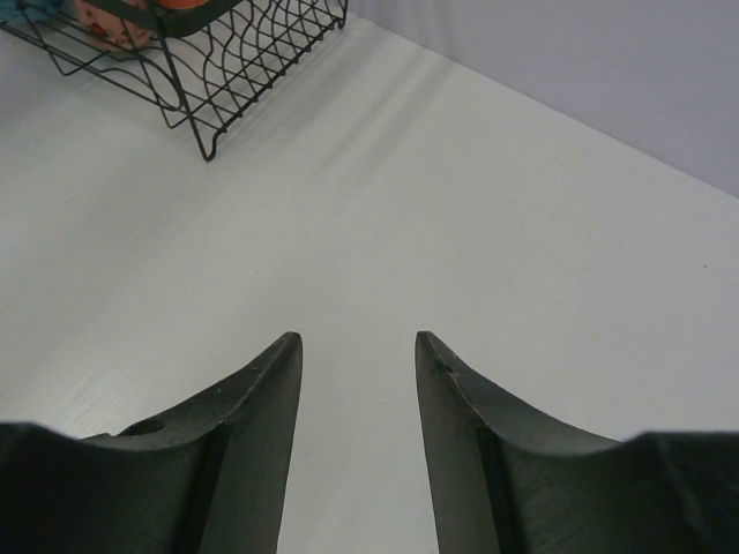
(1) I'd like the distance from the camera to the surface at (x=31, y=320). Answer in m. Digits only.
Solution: 0.355
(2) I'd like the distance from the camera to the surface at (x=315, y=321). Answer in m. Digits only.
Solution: 0.378
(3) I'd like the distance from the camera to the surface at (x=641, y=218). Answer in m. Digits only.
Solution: 0.472
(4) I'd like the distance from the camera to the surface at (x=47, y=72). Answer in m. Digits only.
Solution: 0.494
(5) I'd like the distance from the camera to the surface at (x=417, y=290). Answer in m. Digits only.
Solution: 0.403
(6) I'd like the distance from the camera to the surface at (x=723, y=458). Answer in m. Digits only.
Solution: 0.033
